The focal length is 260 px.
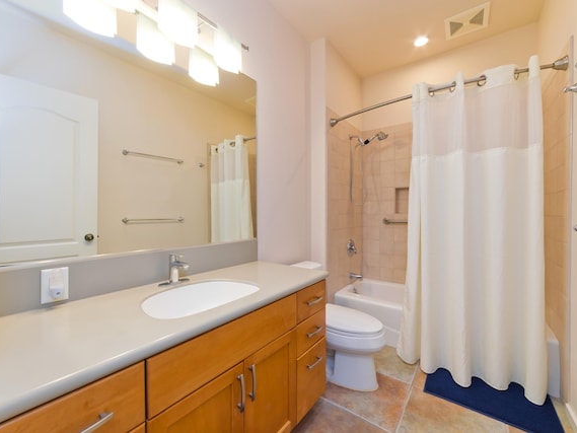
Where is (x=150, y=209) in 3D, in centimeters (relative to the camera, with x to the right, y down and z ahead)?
(-65, -3, 122)

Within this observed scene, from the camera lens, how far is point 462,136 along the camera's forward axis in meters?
1.71

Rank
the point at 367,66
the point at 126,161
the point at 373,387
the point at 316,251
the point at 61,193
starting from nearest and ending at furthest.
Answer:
1. the point at 61,193
2. the point at 126,161
3. the point at 373,387
4. the point at 316,251
5. the point at 367,66

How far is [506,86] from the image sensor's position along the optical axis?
1637 millimetres

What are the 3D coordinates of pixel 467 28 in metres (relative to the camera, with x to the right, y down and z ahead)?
(1.41, -1.48, 2.12)

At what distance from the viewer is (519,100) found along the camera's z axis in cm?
164

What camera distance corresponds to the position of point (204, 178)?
1.46 meters

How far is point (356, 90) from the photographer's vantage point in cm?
278

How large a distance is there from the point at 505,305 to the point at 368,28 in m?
2.17

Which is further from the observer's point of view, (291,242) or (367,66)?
(367,66)

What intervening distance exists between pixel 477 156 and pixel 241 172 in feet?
4.97

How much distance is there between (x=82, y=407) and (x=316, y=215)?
184 centimetres

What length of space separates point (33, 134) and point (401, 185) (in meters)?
2.67

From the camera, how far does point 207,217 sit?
1.46 meters

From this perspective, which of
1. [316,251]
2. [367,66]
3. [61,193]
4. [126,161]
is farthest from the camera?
[367,66]

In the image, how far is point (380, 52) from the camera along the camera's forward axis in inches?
94.6

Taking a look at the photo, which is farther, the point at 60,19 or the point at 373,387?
the point at 373,387

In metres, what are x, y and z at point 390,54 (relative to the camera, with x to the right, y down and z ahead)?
(0.93, -1.47, 2.43)

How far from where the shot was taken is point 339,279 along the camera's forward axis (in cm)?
240

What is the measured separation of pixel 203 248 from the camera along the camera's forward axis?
1401mm

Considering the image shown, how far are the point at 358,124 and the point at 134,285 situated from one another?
2518 millimetres

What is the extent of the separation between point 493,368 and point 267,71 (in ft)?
7.79

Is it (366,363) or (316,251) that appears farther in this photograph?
(316,251)
